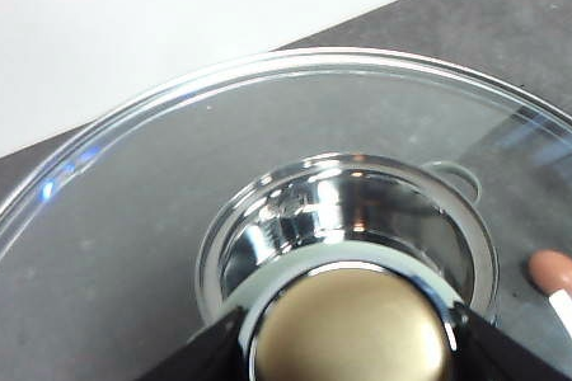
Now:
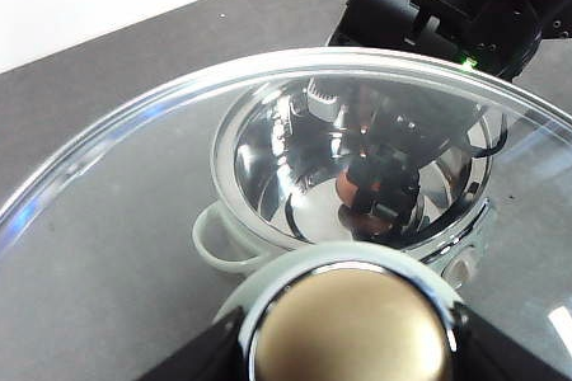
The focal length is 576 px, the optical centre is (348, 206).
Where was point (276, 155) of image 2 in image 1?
hidden
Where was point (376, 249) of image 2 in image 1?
moved
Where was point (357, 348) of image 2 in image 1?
moved
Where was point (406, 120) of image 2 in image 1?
hidden
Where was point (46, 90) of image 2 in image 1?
hidden
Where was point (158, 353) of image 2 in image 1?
out of view
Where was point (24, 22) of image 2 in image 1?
[2, 118]
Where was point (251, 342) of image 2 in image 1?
moved
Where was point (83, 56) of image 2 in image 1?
hidden
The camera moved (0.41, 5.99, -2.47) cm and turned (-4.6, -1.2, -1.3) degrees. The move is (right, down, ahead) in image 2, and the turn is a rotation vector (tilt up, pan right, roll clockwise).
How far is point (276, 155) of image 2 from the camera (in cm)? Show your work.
Same point in image 1: hidden, so can't triangulate
Depth ~ 22.4 cm
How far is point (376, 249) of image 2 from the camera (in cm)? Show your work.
Same point in image 1: it moved, so can't triangulate
Depth ~ 11.9 cm
